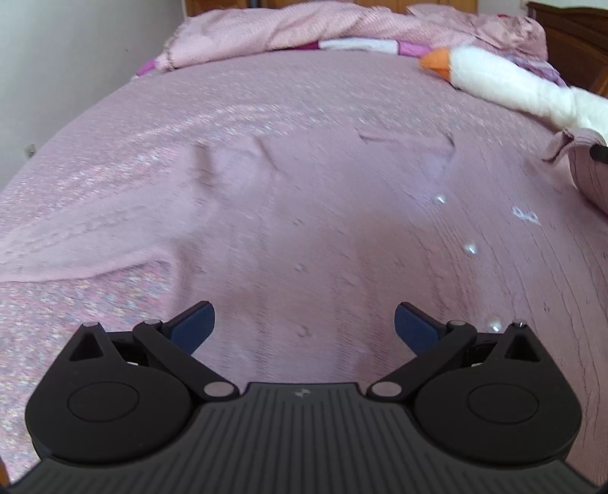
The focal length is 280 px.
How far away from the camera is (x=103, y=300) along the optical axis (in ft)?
0.62

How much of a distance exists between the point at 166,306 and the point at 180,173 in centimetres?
15.1

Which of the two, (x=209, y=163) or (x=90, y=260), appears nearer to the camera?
(x=90, y=260)

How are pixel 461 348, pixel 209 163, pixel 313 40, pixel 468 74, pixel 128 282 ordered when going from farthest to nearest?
pixel 313 40, pixel 468 74, pixel 209 163, pixel 128 282, pixel 461 348

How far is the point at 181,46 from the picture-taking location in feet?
2.46

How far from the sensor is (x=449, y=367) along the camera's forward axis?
0.07 meters

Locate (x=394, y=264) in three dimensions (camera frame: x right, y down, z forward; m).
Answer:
(0.068, 0.020, 0.208)

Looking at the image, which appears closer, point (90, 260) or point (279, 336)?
point (279, 336)

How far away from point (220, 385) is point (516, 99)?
0.70 m

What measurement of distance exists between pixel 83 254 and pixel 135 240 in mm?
67

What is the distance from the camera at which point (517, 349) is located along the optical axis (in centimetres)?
7.0

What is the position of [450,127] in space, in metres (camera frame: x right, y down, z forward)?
(0.229, -0.174, 0.381)

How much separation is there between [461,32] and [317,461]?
1370 millimetres

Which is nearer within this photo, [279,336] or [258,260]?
[279,336]

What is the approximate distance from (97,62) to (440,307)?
2.51m

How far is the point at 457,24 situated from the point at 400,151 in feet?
3.92

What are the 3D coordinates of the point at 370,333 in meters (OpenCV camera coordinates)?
(0.042, 0.061, 0.173)

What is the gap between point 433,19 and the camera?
0.92 m

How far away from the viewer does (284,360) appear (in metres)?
0.16

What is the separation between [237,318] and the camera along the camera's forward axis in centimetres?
18.3

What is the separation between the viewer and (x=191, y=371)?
0.06 m

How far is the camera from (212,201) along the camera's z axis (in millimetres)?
259

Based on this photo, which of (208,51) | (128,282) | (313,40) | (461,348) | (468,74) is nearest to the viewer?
(461,348)
